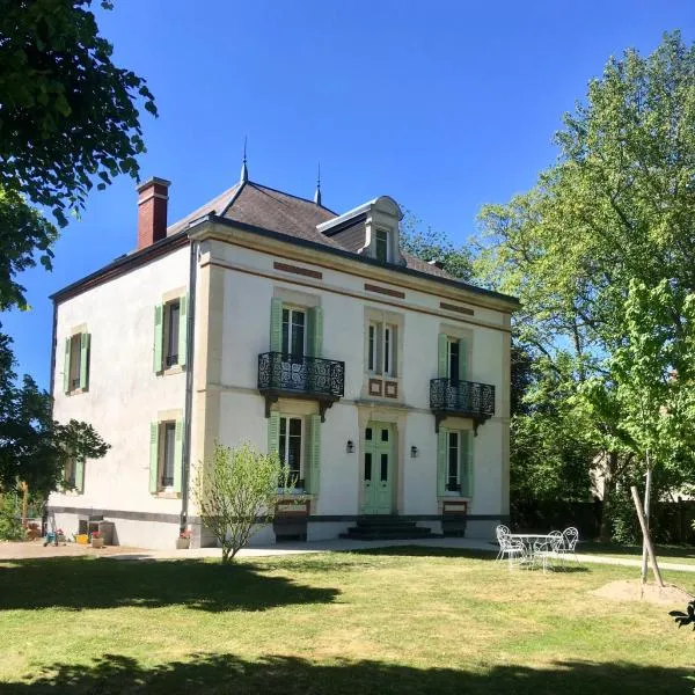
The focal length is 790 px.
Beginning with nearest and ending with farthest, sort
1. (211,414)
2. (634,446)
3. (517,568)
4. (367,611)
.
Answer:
(367,611) < (634,446) < (517,568) < (211,414)

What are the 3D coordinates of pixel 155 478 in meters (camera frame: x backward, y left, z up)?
(-19.16, 4.67, -3.20)

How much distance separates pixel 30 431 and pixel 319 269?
32.0 feet

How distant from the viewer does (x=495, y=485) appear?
24.5 metres

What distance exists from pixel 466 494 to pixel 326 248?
28.8ft

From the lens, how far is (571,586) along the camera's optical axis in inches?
472

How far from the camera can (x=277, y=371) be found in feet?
61.2

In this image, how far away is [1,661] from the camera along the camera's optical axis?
22.0ft

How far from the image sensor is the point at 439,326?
23.4m

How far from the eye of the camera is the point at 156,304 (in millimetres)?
20078

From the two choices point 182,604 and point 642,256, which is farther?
point 642,256

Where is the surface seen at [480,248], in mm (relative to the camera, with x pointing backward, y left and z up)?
(-31188, -5263, 3930)

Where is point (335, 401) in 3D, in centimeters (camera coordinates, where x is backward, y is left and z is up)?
(-1998, 31, -137)

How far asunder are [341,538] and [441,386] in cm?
553

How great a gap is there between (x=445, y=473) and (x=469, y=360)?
3568 mm

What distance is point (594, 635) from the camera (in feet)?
27.9

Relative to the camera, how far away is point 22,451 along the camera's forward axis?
11961mm

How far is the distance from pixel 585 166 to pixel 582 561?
12082 mm

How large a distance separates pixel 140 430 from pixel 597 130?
1556 cm

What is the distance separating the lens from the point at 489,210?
29938 mm

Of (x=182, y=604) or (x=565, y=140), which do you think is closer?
(x=182, y=604)

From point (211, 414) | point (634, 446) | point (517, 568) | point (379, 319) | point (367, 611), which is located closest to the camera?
point (367, 611)

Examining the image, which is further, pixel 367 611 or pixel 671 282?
pixel 671 282
